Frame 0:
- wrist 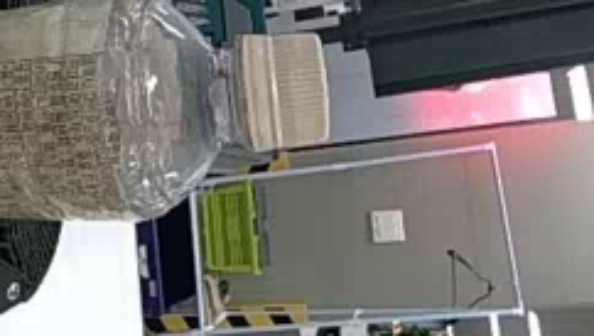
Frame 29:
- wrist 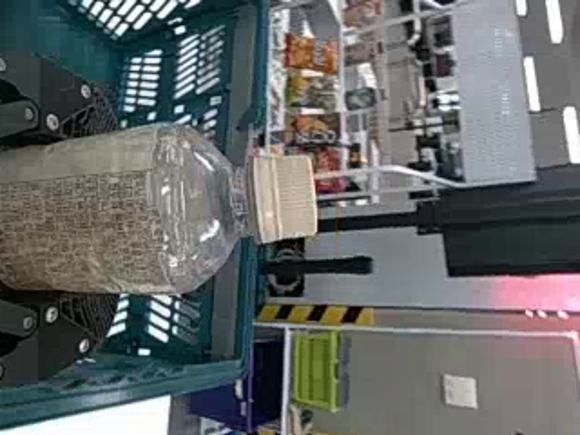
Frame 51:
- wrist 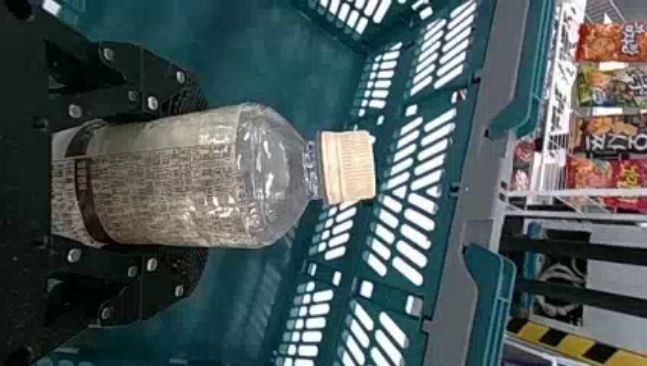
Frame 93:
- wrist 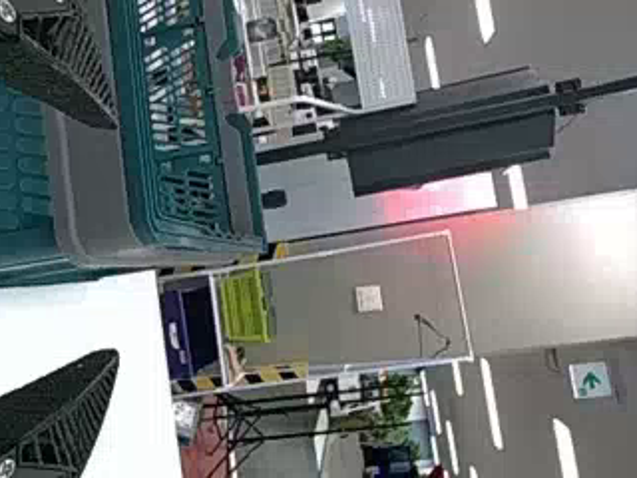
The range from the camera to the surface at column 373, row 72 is 1.56 m.
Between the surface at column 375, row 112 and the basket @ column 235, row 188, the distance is 1.15 m.
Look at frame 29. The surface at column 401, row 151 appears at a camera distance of 7.31 m.
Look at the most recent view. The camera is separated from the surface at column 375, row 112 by 1.57 m.
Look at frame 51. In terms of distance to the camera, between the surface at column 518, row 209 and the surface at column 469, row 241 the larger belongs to the surface at column 518, row 209.
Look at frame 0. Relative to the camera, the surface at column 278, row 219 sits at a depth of 2.26 m.
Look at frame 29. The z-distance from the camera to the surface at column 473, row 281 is 1.86 m.
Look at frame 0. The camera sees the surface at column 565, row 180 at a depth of 2.11 m.
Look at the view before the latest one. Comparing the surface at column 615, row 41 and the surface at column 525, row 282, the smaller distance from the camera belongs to the surface at column 615, row 41.
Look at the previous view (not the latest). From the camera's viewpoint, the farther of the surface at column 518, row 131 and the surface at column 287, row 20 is the surface at column 287, row 20.
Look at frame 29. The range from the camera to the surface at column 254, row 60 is 0.45 m.
